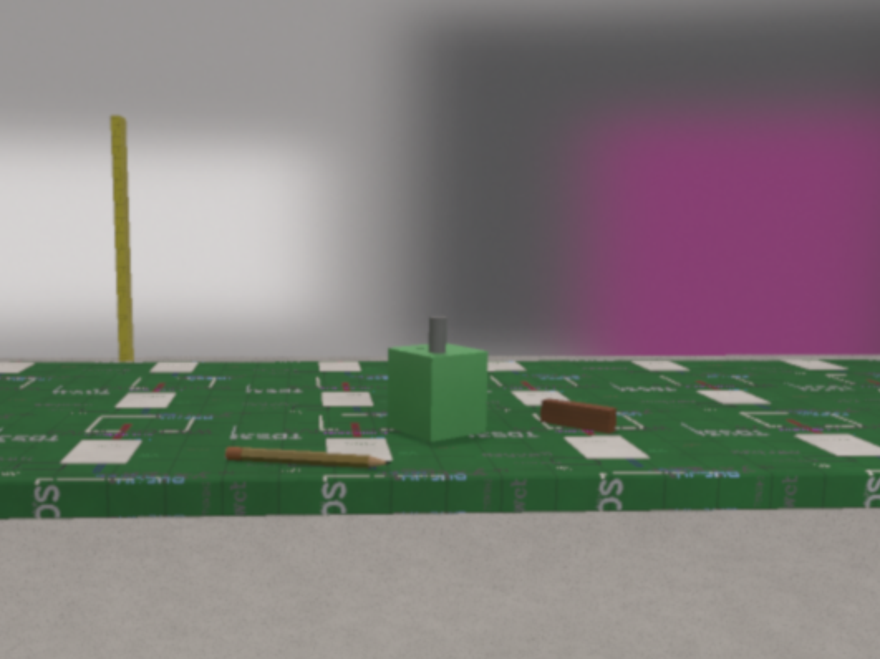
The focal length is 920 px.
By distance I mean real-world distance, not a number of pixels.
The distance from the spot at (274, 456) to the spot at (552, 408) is 0.296 meters.
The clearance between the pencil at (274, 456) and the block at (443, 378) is 0.098 meters.
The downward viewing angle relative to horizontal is 7 degrees.
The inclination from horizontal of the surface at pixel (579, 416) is 89 degrees.
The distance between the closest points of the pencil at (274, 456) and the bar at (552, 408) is 0.228 meters.
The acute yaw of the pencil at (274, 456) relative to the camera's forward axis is 84 degrees.
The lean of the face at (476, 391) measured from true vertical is 0 degrees.
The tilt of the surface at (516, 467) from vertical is 90 degrees.
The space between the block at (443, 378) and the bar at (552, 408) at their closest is 0.073 meters.
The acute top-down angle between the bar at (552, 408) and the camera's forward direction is 54 degrees.
